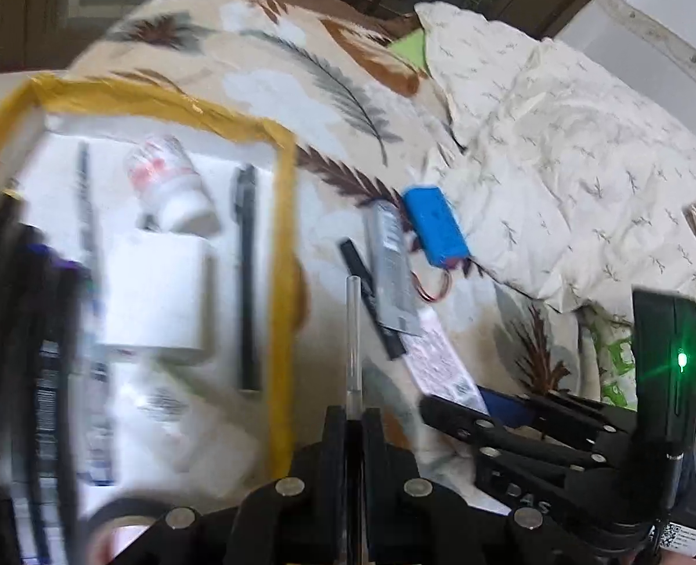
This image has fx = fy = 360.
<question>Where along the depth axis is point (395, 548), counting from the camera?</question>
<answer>About 5.7 cm.</answer>
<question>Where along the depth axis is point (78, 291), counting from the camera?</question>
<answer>About 13.1 cm.</answer>
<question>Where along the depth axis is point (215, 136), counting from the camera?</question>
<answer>About 20.1 cm.</answer>
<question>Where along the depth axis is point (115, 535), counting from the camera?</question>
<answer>About 8.8 cm.</answer>
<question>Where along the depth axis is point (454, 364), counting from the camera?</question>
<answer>About 22.6 cm.</answer>
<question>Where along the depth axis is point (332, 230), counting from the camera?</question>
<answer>About 23.7 cm.</answer>
